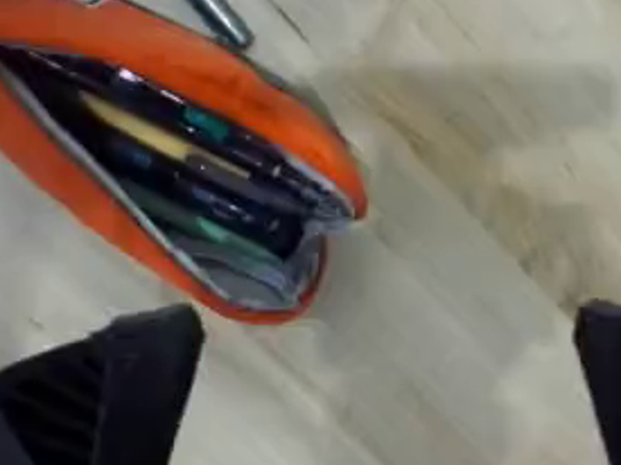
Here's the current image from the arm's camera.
(1) What's the distance between the spot at pixel column 500, row 445 and the spot at pixel column 68, row 147? Measure in m.
Solution: 0.292 m
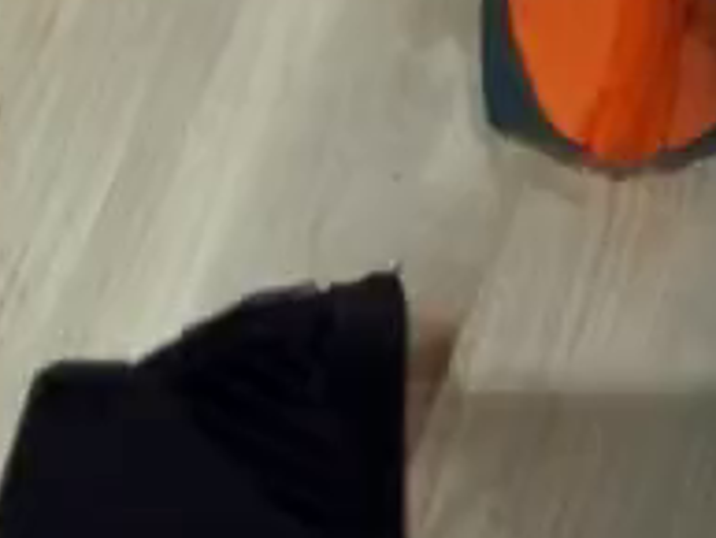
(2) What's the distance between the spot at pixel column 231, row 120 and the spot at pixel column 383, row 87? Measure in m.
Solution: 0.043 m
